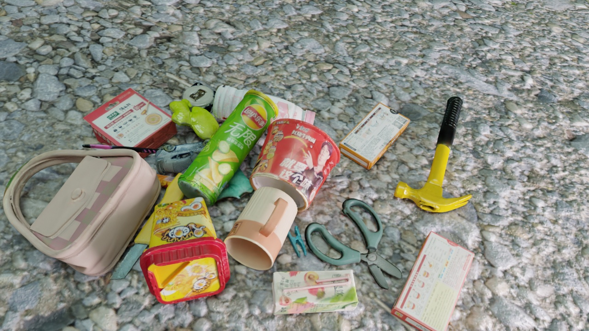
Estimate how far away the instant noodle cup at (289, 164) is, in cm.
71.2
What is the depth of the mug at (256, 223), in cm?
65.1
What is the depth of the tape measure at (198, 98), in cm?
86.3
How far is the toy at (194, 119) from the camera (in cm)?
80.8
